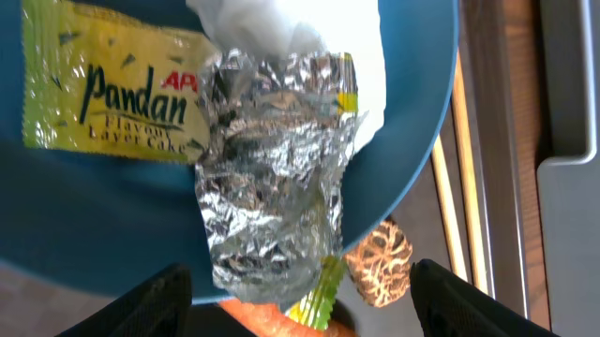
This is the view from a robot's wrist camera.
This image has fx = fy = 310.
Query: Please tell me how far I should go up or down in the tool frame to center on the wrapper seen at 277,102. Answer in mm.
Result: You'd move 45 mm up.
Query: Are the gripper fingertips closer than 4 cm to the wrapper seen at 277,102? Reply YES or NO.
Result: NO
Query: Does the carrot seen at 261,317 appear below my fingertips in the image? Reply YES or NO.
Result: YES.
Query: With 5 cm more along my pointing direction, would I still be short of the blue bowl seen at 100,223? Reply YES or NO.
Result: NO
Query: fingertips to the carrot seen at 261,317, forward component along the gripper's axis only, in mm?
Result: I'd say 25 mm.
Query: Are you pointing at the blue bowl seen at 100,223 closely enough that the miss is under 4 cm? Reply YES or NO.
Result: NO
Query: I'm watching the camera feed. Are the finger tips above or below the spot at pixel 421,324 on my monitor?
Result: In the photo, the finger tips are above the spot at pixel 421,324.
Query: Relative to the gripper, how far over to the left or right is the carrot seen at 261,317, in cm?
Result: Just about 1.8 cm to the left.
